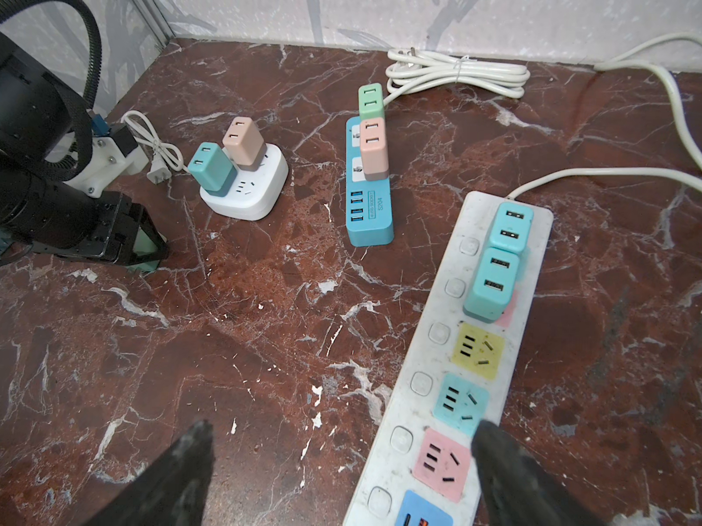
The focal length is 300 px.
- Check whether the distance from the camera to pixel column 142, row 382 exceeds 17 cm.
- yep
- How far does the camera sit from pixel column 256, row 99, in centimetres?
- around 48.4 cm
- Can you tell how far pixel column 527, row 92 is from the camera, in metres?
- around 0.390 m
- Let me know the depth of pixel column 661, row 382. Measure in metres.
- around 0.245 m
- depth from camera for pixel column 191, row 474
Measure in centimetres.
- around 7.8 cm
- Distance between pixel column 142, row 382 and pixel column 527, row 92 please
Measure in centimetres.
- around 56.4 cm
